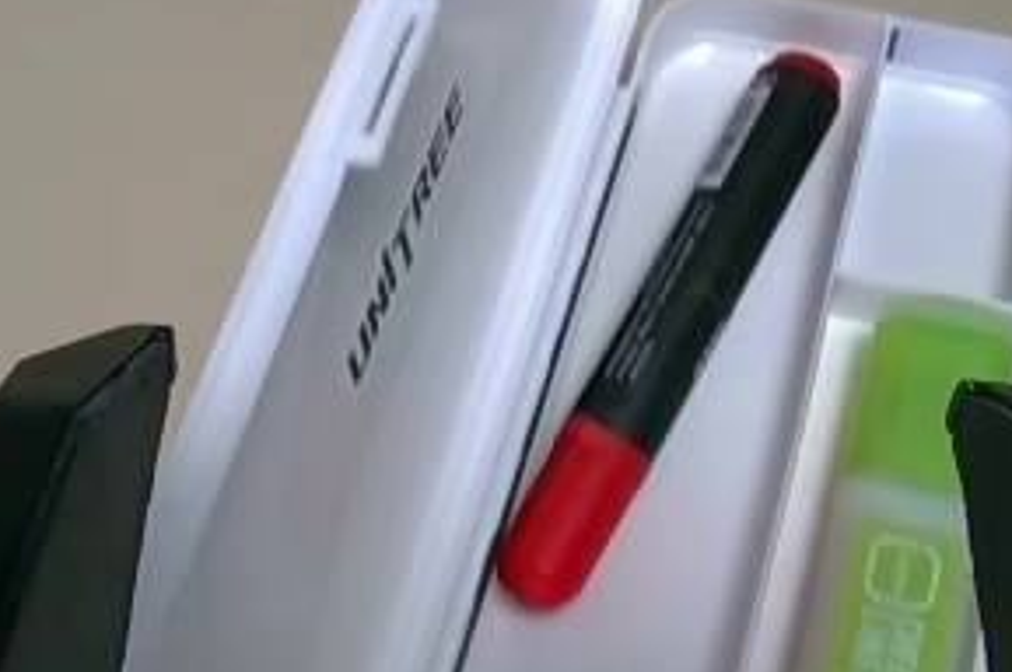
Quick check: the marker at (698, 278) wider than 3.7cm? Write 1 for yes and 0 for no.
0
